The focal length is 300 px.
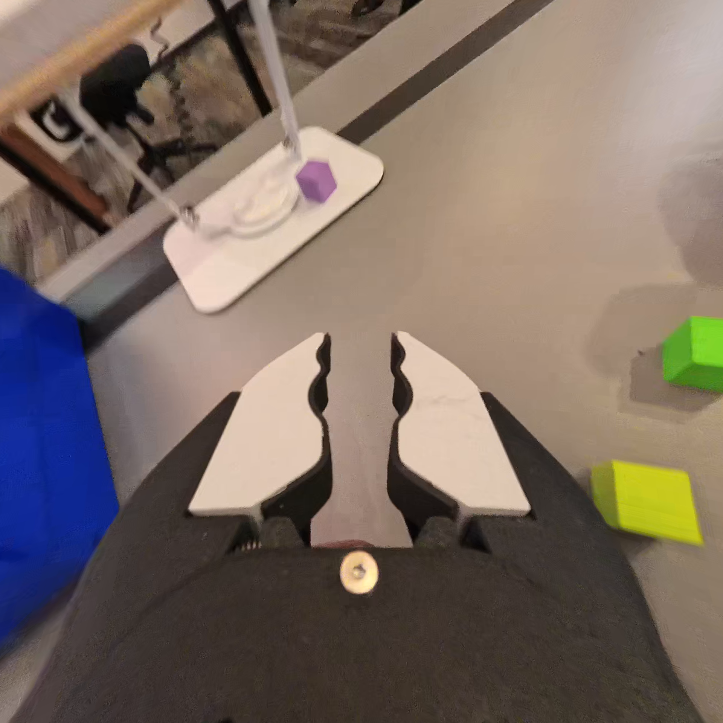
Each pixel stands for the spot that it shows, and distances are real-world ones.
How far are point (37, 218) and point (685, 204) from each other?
3.632m

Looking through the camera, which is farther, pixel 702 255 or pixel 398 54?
pixel 398 54

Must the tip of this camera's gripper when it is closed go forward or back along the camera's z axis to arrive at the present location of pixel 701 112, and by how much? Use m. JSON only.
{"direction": "forward", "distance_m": 0.080}

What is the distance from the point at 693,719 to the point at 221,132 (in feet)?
9.214

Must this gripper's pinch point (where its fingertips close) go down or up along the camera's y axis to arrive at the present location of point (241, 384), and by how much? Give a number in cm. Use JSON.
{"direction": "down", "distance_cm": 2.8}

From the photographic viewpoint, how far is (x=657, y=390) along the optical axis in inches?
6.26

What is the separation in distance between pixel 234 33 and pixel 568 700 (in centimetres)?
204.4

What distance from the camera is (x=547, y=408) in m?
0.170

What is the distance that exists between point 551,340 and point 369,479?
139mm

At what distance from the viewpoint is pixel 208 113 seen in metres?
2.284

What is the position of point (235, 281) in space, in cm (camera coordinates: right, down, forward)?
(-11.8, -7.5, 28.5)

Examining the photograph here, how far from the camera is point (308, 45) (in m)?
2.306

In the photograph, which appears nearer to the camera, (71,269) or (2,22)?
(2,22)

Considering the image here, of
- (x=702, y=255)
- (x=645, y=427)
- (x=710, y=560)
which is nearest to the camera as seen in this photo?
(x=710, y=560)

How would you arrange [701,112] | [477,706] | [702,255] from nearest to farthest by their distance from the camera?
[477,706] < [702,255] < [701,112]

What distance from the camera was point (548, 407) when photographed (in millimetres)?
170

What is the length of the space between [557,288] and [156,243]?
415mm

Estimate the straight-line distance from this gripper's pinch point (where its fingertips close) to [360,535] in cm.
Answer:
11.2

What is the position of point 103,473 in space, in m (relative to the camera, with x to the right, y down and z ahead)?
(-0.194, 0.084, 0.228)

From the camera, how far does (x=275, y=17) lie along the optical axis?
276.4 cm

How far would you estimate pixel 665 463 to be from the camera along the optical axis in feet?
0.478

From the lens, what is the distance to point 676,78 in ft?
0.795

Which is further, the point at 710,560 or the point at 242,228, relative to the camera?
the point at 242,228

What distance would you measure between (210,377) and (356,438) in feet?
0.451

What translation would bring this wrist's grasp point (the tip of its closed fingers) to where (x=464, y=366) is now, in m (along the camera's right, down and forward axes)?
(0.066, 0.013, 0.051)

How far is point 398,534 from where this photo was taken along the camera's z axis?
0.542ft

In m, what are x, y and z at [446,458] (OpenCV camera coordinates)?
(0.020, 0.023, 0.072)
